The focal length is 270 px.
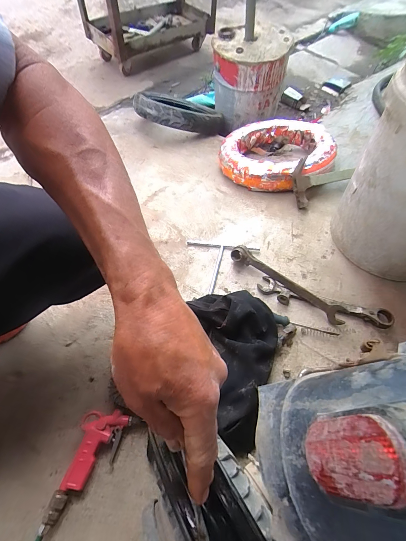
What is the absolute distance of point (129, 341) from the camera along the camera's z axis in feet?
0.584

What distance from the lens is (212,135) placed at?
1.063 metres

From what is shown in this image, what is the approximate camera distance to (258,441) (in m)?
0.202

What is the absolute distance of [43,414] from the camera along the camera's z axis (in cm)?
48.2

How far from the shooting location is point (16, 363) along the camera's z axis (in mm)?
545

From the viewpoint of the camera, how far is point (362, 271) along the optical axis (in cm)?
64.8

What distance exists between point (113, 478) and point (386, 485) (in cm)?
46.2

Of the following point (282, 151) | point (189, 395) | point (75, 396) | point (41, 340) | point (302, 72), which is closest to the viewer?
point (189, 395)

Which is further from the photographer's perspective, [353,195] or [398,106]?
[353,195]

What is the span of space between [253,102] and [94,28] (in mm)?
1031

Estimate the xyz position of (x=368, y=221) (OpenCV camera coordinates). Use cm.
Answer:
(35.1, -10.3, 57.0)

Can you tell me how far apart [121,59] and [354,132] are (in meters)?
1.187

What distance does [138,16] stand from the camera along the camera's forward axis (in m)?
1.710

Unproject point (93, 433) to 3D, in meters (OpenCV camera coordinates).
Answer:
(-0.180, 0.269, 0.443)

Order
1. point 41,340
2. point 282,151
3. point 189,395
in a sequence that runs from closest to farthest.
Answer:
point 189,395
point 41,340
point 282,151

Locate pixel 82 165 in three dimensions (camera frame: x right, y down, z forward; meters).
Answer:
(-0.095, -0.084, 0.212)

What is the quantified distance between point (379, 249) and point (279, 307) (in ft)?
0.811

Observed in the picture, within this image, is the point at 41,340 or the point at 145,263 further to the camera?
the point at 41,340

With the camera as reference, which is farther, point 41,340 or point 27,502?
point 41,340

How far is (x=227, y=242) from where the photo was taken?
687 millimetres

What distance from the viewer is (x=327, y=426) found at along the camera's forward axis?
0.139 metres

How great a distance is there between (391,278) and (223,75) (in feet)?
3.103

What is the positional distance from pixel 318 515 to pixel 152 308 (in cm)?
15.3
